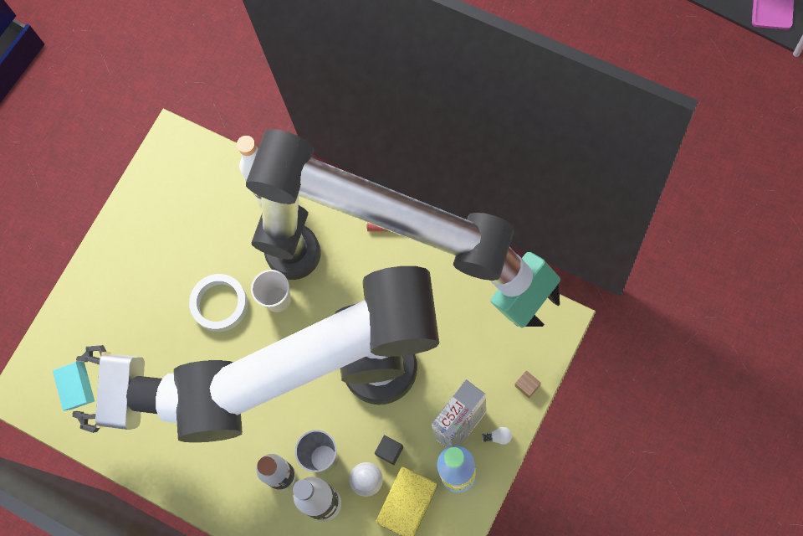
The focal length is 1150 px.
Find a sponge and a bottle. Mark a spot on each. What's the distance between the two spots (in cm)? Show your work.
Sponge: at (406, 502), depth ≈ 192.9 cm
Bottle: at (316, 498), depth ≈ 180.0 cm
Gap across the image ≈ 14.6 cm
Depth gap = 192.9 - 180.0 = 12.9 cm
Distance = sqrt(gap across the image^2 + depth gap^2) = sqrt(14.6^2 + 12.9^2) = 19.5 cm
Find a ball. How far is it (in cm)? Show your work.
Position in the image: (365, 479)
Edges: (366, 462), (366, 496)
Apparent size = 496 - 462 = 34 px
Actual size ≈ 5.5 cm
Distance = focal length * actual size / apparent size = 1150 * 5.5 / 34 = 186.0 cm
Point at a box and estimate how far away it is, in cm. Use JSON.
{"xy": [460, 415], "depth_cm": 182.3}
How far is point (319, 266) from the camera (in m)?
2.096
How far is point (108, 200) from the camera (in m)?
2.166
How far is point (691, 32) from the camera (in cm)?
311.6
